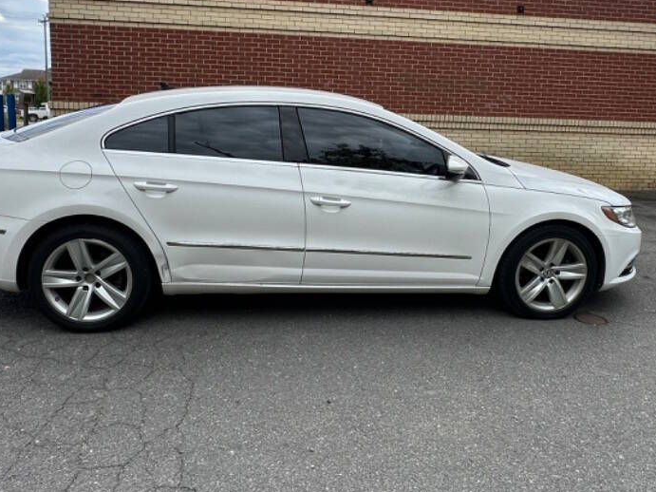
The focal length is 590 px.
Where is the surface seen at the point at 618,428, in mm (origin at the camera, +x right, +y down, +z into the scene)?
(1366, 845, 2861)

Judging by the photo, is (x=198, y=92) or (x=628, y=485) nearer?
(x=628, y=485)

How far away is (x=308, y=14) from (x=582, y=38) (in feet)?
14.7

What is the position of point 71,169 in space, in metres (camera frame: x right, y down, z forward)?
(-1.56, -0.48, 3.57)

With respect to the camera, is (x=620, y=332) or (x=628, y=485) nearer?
(x=628, y=485)

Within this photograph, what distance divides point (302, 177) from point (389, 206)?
602 mm

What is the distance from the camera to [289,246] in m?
3.80

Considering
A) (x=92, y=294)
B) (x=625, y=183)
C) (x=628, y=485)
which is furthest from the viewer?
(x=625, y=183)

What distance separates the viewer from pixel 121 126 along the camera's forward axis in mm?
3700

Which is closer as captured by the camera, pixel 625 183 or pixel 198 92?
pixel 198 92

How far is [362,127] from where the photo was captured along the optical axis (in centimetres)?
394

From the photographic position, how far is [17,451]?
8.37ft

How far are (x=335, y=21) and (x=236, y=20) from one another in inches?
59.0

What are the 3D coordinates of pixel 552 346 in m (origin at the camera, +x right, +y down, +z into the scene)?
(1.40, 0.61, 3.77)

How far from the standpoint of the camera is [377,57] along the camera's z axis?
897 centimetres

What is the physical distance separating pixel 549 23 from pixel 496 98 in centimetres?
145

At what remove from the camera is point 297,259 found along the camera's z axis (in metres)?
3.84

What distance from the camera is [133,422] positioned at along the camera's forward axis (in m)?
2.80

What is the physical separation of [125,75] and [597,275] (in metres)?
7.11

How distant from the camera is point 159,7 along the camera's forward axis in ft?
27.6

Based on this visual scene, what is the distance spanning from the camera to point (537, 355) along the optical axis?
11.9ft

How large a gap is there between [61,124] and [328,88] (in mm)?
5647

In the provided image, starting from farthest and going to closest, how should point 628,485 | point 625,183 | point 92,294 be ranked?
1. point 625,183
2. point 92,294
3. point 628,485
